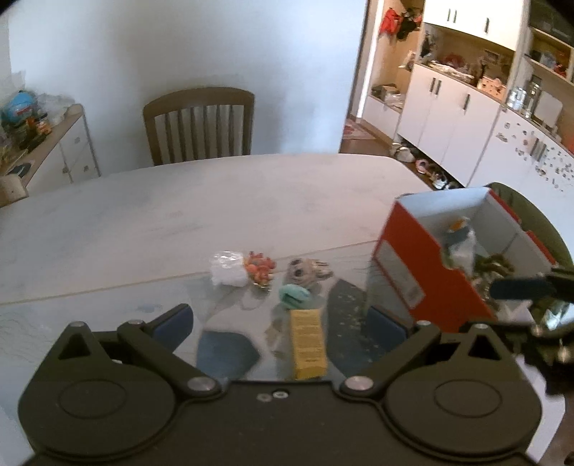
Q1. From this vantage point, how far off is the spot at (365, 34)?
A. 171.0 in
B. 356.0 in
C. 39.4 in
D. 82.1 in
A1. D.

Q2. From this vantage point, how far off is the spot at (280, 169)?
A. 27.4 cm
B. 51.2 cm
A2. B.

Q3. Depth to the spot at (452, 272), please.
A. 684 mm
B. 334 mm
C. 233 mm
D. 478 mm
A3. C.

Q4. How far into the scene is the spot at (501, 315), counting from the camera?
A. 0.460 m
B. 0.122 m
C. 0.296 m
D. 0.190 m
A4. C.

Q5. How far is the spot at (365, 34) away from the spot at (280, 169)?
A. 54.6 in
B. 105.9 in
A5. B.

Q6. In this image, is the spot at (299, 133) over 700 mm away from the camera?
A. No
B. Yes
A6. B.

